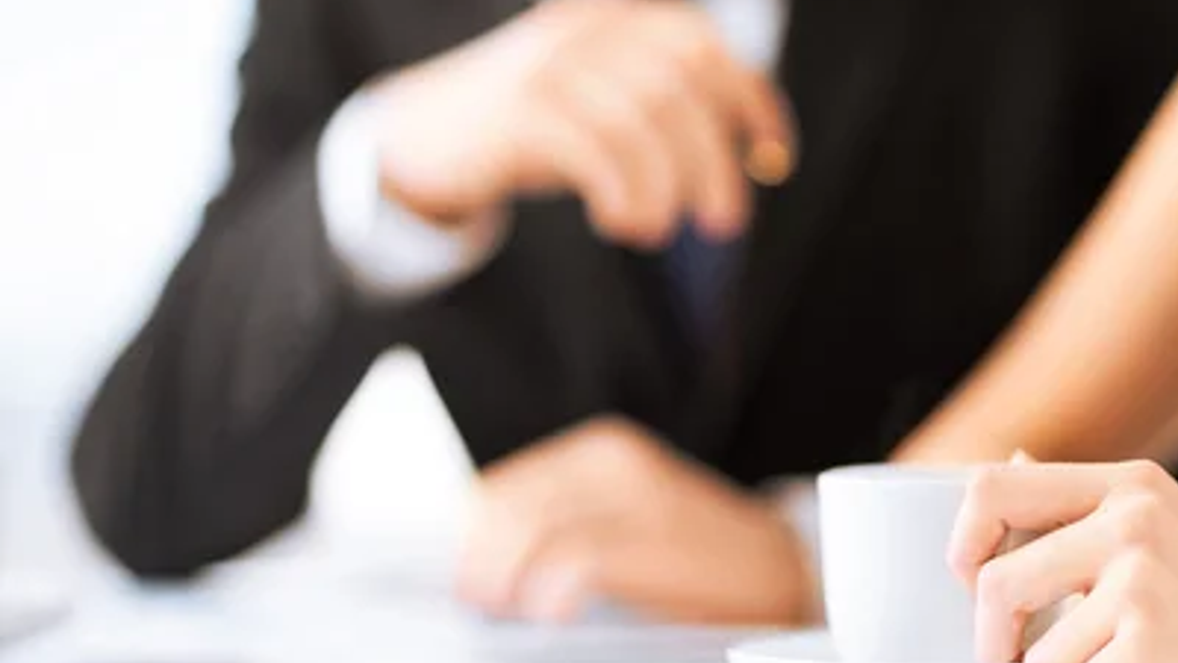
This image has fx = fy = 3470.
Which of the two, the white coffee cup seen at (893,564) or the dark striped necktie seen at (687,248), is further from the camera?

the dark striped necktie

